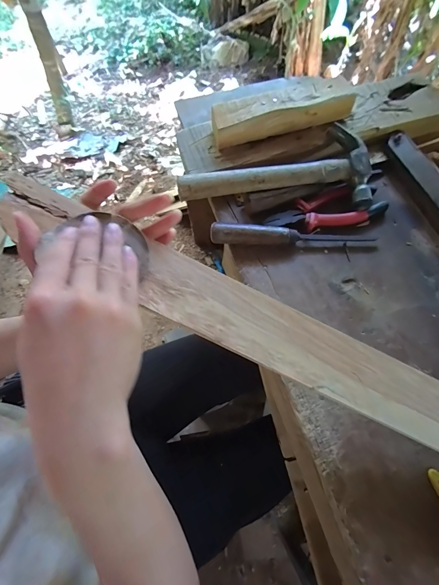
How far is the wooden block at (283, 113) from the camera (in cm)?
43.0
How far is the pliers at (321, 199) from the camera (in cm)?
42.3
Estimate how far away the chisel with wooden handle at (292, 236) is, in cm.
40.5
